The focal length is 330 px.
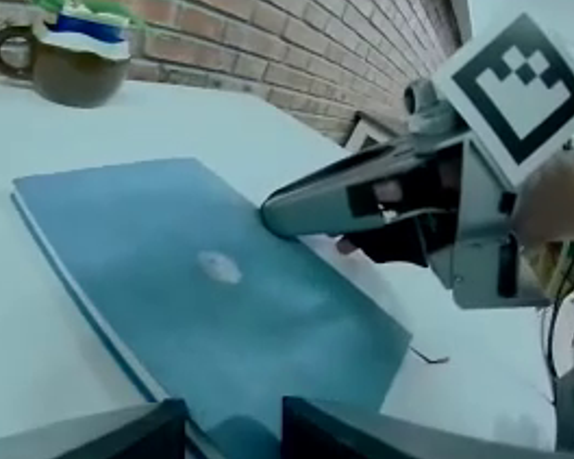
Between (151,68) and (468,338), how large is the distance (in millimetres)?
613

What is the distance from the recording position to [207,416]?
0.108 metres

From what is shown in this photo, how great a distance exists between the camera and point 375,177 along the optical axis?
176 mm

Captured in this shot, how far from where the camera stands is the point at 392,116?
185.2 centimetres

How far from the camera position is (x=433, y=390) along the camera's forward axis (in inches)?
7.37

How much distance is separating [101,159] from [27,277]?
0.127m

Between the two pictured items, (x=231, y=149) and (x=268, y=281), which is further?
(x=231, y=149)

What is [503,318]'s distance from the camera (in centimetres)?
33.2

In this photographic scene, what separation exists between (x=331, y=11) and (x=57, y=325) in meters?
0.998

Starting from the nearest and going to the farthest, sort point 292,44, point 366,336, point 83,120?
point 366,336, point 83,120, point 292,44

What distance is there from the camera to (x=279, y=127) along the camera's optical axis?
0.506 meters

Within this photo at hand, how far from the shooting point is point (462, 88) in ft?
0.451

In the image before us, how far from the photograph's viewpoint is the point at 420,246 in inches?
8.77

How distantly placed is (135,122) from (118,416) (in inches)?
11.50

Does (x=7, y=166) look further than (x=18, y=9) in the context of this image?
No

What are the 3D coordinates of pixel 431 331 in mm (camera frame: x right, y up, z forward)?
(112, -77, 240)

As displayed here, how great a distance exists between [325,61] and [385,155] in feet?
2.994

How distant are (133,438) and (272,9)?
81.3cm

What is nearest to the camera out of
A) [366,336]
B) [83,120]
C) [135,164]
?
[366,336]

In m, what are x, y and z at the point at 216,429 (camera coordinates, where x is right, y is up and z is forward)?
(-0.024, -0.074, 0.107)

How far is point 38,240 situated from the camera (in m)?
0.130

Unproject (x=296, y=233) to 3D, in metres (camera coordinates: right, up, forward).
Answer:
(0.006, -0.003, 0.208)
